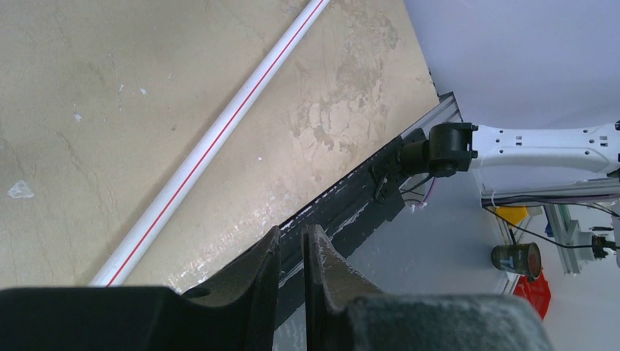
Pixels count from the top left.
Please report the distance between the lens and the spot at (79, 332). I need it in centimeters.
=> 3.0 centimeters.
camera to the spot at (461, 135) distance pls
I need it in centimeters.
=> 51.6 centimeters.
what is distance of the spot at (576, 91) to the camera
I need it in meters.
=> 0.618 meters.
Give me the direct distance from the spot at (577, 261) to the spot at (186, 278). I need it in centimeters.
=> 139.8 centimeters.
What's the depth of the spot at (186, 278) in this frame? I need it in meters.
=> 0.365 meters.
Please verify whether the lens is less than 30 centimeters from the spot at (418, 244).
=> No.
